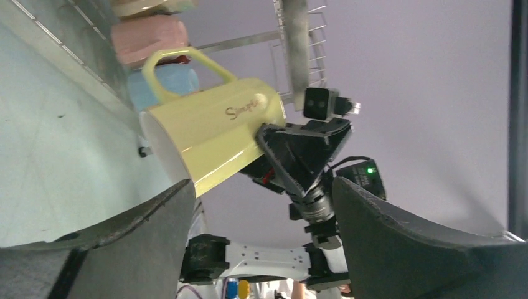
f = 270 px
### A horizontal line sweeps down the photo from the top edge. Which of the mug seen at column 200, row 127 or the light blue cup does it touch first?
The light blue cup.

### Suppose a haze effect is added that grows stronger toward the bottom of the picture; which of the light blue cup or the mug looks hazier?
The mug.

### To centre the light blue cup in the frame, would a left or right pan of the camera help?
Left.

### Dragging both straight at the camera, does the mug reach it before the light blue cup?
Yes.

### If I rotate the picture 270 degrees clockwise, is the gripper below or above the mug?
Above.

